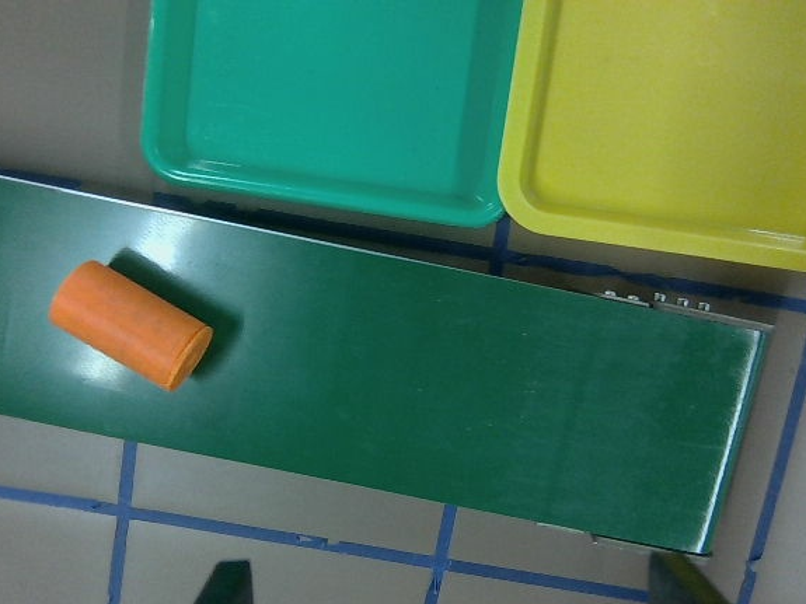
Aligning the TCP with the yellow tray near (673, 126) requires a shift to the right.
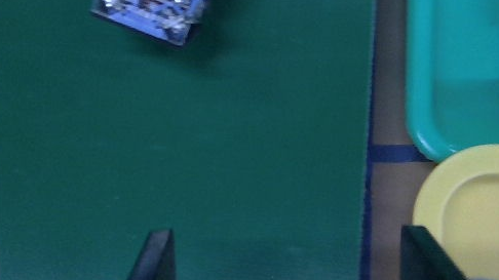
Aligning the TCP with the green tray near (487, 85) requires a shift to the right.
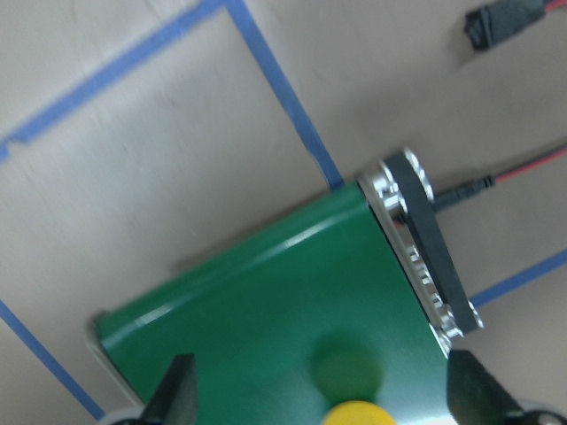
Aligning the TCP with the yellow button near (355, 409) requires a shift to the right.
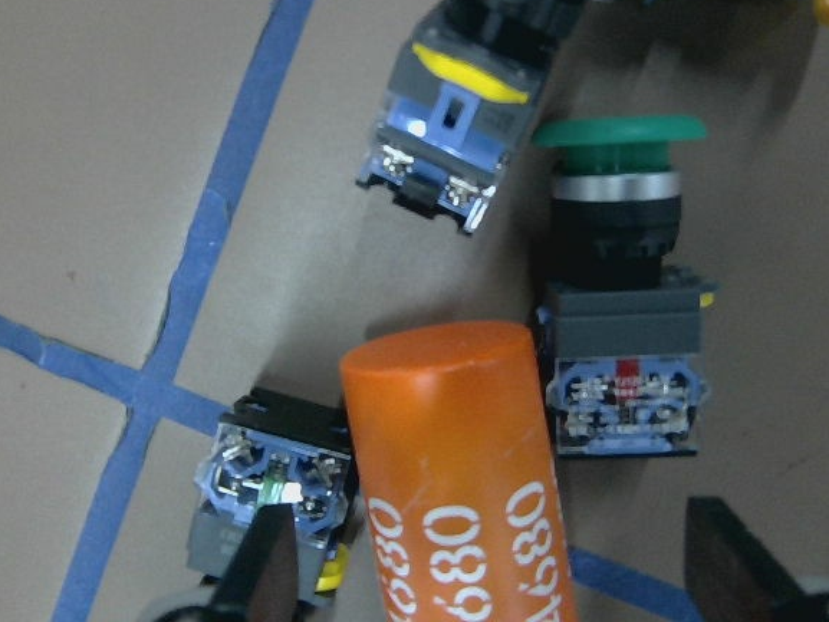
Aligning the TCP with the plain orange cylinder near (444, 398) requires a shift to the left.
